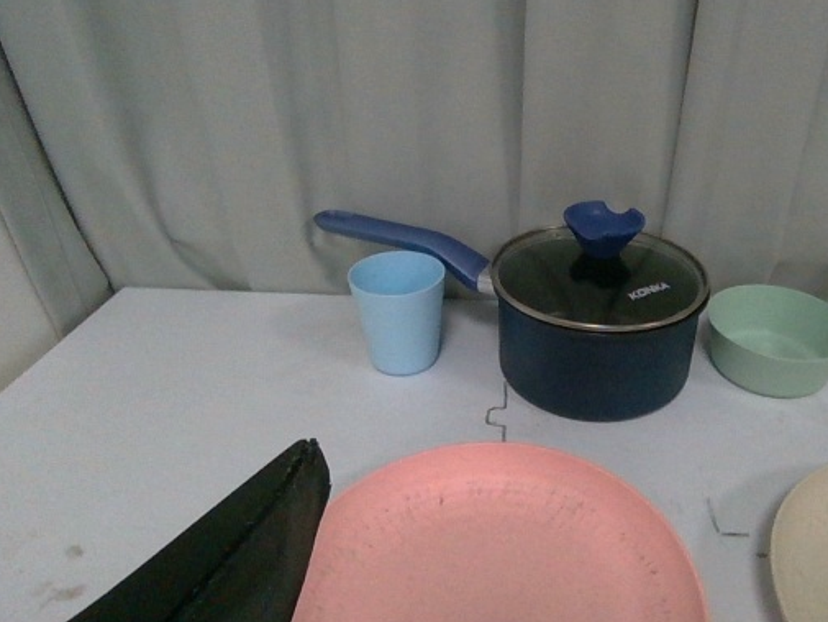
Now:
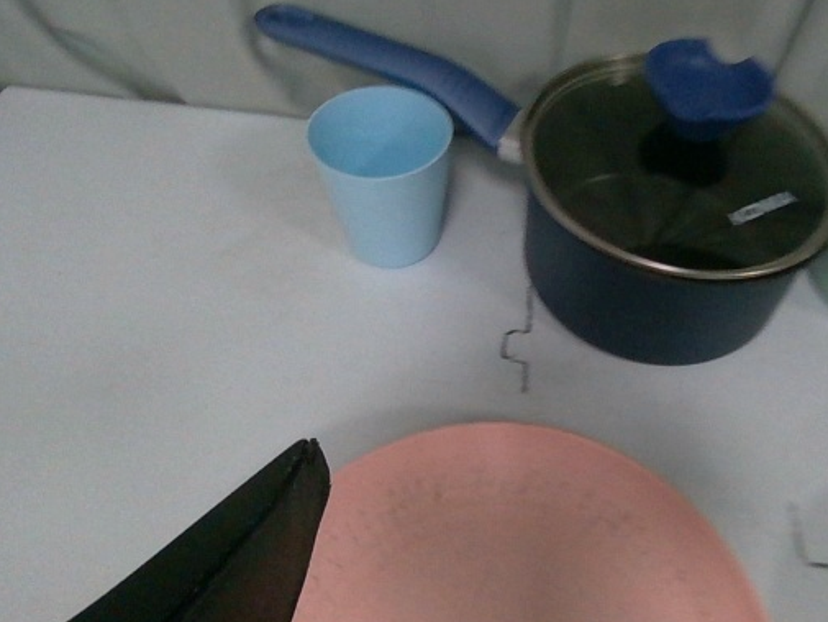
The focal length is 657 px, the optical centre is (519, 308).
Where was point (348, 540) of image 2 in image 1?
[377, 529]
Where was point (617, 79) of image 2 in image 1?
[553, 237]
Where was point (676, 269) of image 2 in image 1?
[594, 327]
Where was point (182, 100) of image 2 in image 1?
[249, 288]
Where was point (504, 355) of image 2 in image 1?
[487, 422]
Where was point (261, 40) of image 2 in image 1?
[315, 235]
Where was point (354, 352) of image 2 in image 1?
[378, 426]
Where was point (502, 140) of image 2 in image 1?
[479, 278]
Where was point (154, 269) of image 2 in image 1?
[230, 386]
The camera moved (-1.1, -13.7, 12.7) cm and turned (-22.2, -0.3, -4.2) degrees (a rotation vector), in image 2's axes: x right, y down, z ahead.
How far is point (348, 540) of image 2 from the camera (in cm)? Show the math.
Same point in image 1: (377, 529)
Lens distortion: small
With the camera's turn undone = (377, 529) rotated by (22.2, 0.3, 4.2) degrees = (381, 256)
Shift in y = 256 − 540 = -284 px
Pixels from centre = 256 − 308 = -52 px
Depth = (focal length × move down − pixels from centre × move ahead) / shift = (657 × (-13.7) − (-52) × 12.7) / (-284) = (-9000.9 − (-660.4)) / (-284) = -8340.5 / (-284) = 29.4 cm
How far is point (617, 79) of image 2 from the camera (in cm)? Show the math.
Same point in image 1: (553, 237)
Lens distortion: small
With the camera's turn undone = (553, 237) rotated by (22.2, 0.3, 4.2) degrees = (577, -43)
Shift in y = -43 − 79 = -122 px
Pixels from centre = -43 − 308 = -351 px
Depth = (focal length × move down − pixels from centre × move ahead) / shift = (657 × (-13.7) − (-351) × 12.7) / (-122) = (-9000.9 − (-4457.7)) / (-122) = -4543.2 / (-122) = 37.2 cm
